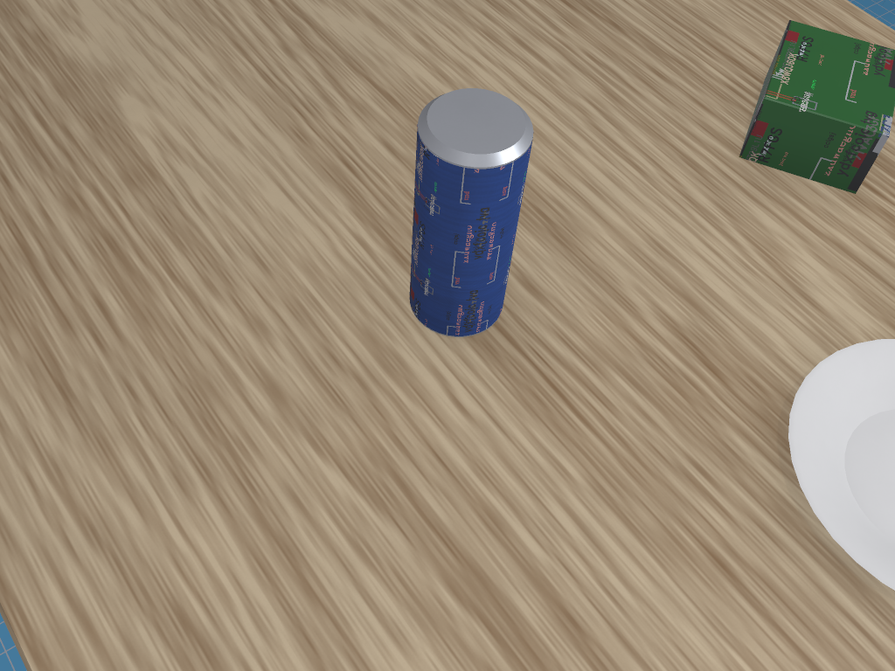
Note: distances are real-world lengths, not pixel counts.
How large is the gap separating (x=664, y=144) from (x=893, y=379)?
0.216 metres

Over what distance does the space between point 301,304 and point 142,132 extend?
0.178 metres

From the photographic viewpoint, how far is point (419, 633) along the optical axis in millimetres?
408

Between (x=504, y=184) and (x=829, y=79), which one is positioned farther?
(x=829, y=79)

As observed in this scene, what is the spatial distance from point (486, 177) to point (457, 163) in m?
0.015

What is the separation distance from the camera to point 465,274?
1.509 ft

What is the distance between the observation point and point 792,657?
1.354ft

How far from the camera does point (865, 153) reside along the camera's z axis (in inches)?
22.50

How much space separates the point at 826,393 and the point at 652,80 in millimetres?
279

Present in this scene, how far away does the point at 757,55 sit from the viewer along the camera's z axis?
2.231ft

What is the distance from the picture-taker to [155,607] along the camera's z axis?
40.8 cm

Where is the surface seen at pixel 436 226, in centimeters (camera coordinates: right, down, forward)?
(-0.5, -5.2, 43.9)

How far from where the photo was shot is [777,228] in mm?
574

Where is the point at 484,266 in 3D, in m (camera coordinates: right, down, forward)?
(0.019, -0.035, 0.458)

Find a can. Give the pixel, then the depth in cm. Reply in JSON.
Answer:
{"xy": [466, 208], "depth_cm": 42.2}

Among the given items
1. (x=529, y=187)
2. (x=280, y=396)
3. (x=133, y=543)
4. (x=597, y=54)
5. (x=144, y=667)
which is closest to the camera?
(x=144, y=667)

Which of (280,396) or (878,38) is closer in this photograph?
(280,396)

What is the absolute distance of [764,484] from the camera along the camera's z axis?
465 millimetres
